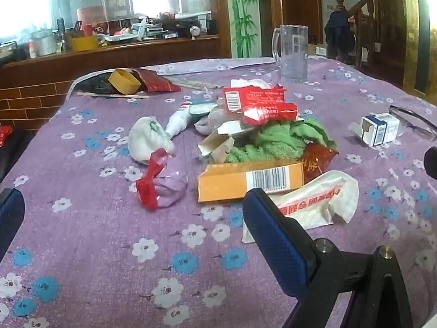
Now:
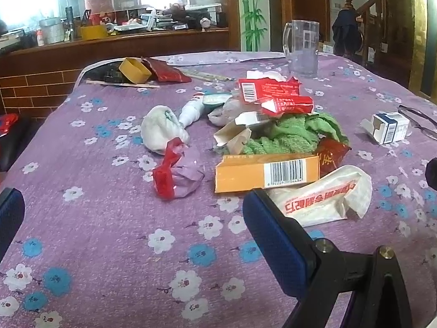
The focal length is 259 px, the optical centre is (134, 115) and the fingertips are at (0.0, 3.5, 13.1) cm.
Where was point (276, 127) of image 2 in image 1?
[260, 135]
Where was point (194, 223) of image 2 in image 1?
[177, 232]
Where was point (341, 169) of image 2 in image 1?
[326, 174]
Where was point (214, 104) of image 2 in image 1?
[200, 114]
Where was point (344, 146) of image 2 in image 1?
[331, 150]
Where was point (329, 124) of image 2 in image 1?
[315, 129]
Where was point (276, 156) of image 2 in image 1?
[260, 164]
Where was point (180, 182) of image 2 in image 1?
[163, 192]
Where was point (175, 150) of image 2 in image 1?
[159, 161]
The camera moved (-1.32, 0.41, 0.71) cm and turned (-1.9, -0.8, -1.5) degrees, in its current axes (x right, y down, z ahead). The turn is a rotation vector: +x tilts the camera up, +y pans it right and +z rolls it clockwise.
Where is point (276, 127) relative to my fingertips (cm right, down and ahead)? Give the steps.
Match in image 1: (260, 135)
Lens distortion: too large to triangulate
Depth by eye ≈ 25.9 cm
Right of the camera ≈ 16.0 cm
Down from the camera ≈ 1.4 cm
From the fingertips = (right, down, depth) - fingertips = (16.0, 1.4, 25.9) - (0.0, 3.5, 13.1) = (16.0, -2.1, 12.8) cm
Is that point where the fingertips would close? no
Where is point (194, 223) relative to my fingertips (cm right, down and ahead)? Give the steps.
Match in image 1: (177, 232)
Lens distortion: large, but it mostly cancels out here
With the camera's turn undone = (177, 232) rotated by (1.9, 0.8, 1.5) degrees = (177, 223)
Parallax in x = 177 - 194 = -17 px
Pixels from centre = 177 - 134 = 43 px
Depth = (focal length × move right - pixels from centre × move ahead) / parallax = (259 × (-1.32) - 43 × 0.71) / (-17) = (-341.88 - 30.53) / (-17) = -372.41 / (-17) = 21.9 cm
Right of the camera ≈ 5.5 cm
Down from the camera ≈ 10.0 cm
From the fingertips = (right, down, depth) - fingertips = (5.5, 10.0, 21.9) - (0.0, 3.5, 13.1) = (5.5, 6.5, 8.8) cm
Is that point where the fingertips would close? no
